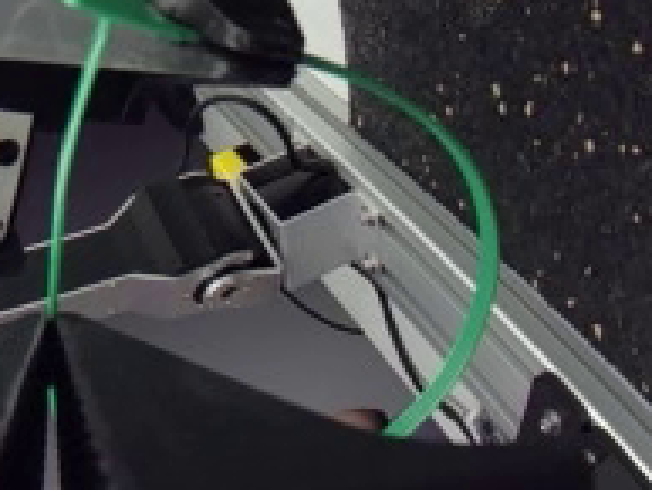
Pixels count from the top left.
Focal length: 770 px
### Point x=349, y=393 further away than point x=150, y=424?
Yes.

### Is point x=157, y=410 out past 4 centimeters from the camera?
Yes.

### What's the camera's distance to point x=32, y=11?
10.3 centimeters.

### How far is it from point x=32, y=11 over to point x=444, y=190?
35.5 centimeters.

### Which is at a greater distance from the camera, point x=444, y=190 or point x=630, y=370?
Point x=444, y=190.

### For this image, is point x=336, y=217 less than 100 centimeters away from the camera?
Yes.

